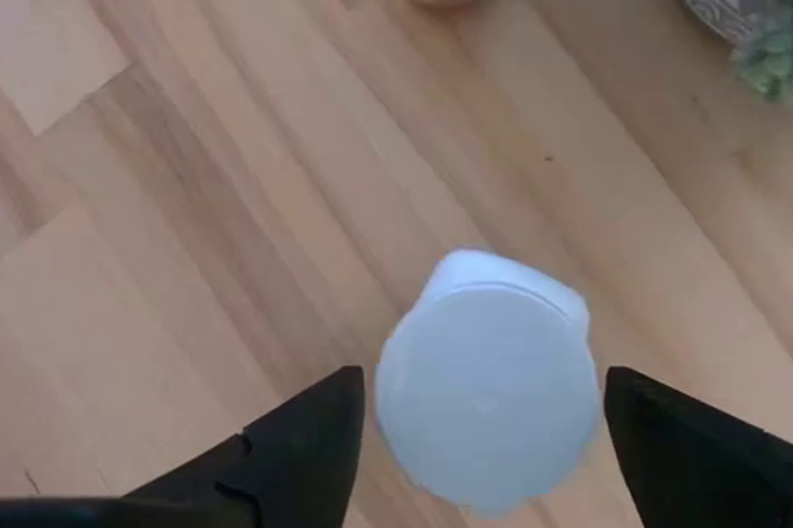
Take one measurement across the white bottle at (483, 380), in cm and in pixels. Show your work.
True size ≈ 4.3 cm
Opposite edges: (395, 326), (589, 444)
Size in pixels = √((589 − 395)² + (444 − 326)²) = 227 px
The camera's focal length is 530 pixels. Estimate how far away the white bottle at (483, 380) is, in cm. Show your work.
Depth = focal length × true size ÷ size in pixels = 530 × 4.3 ÷ 227 = 10.0 cm
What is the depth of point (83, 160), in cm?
17.9
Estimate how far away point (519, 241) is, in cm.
17.3
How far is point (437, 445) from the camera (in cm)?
10.1
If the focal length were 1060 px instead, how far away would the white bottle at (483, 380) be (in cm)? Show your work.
Depth = focal length × true size ÷ size in pixels = 1060 × 4.3 ÷ 227 = 20.1 cm
